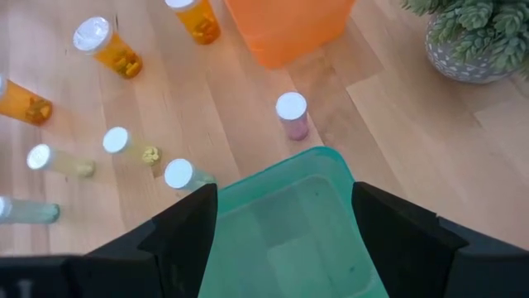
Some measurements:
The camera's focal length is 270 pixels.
- To reach the narrow bottle at (97, 41) from the image centre, should the gripper move towards or away from the image's left edge?
- Towards
- Turn the picture a quarter turn clockwise: would the narrow bottle at (97, 41) be below or above the small pink bottle at (291, 106)?
- Above
